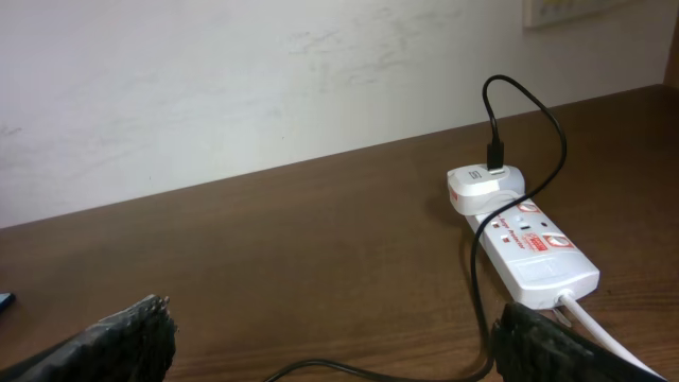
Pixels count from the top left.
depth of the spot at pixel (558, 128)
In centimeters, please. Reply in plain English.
The spot at pixel (558, 128) sits 51.8 cm from the camera.
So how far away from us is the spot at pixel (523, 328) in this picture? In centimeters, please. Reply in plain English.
Measured from the camera, the spot at pixel (523, 328) is 8.2 cm away.
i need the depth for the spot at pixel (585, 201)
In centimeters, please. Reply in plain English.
Looking through the camera, the spot at pixel (585, 201) is about 37.1 cm away.
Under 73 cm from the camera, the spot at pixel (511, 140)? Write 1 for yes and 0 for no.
1
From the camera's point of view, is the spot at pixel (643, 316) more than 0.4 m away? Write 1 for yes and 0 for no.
0
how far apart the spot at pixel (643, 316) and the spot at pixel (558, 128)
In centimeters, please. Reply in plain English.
The spot at pixel (558, 128) lies at a distance from the spot at pixel (643, 316) of about 34.6 cm.
